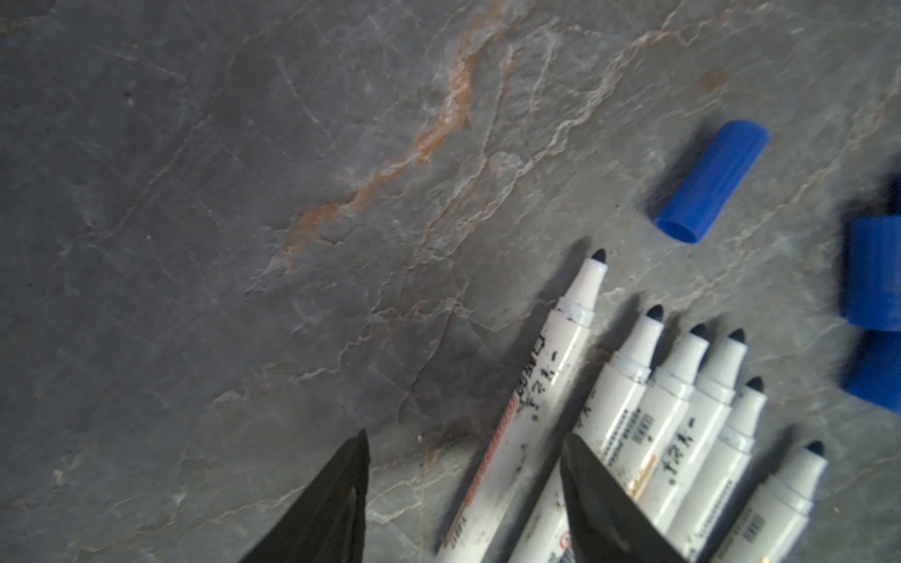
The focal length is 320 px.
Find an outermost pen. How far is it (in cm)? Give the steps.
Position in the image: (537, 385)
Edge pixels: (509, 401), (555, 422)
Size in pixels = √((555 − 509)² + (422 − 401)²) = 51 px
Real size ≈ 1.9 cm
Depth = focal length × real size / size in pixels = 320 × 1.9 / 51 = 11.9 cm
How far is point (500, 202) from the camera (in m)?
0.105
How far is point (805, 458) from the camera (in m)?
0.112
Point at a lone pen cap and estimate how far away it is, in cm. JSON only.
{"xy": [709, 181], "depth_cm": 9.5}
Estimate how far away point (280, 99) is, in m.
0.100
